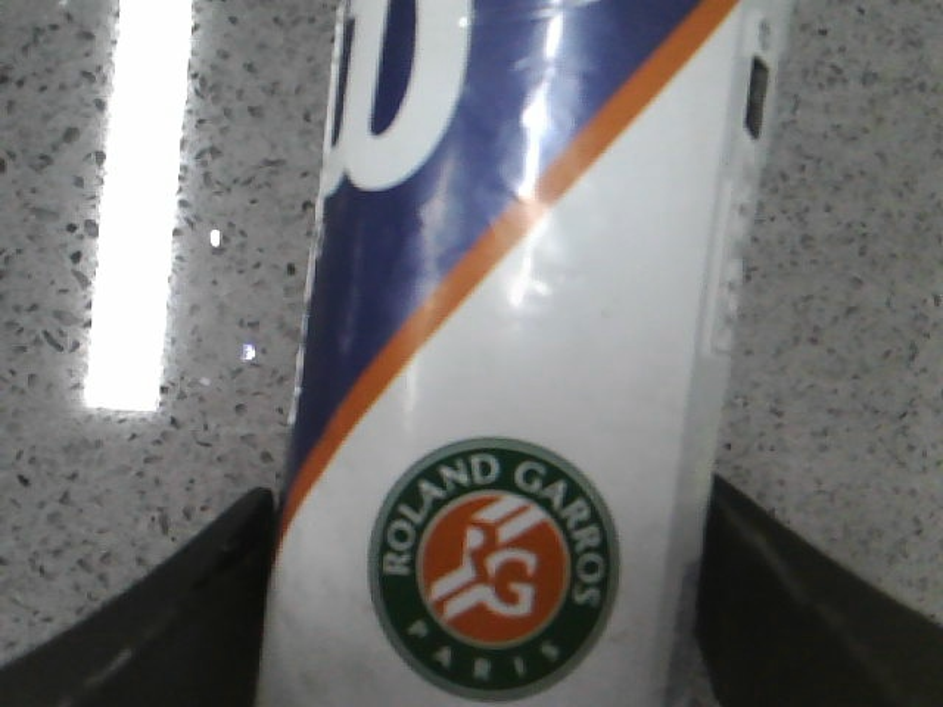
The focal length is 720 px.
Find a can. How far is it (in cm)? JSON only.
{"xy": [501, 295], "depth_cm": 7.7}
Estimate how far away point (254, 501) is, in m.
0.099
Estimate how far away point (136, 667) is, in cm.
6.8
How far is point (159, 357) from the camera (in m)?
0.146
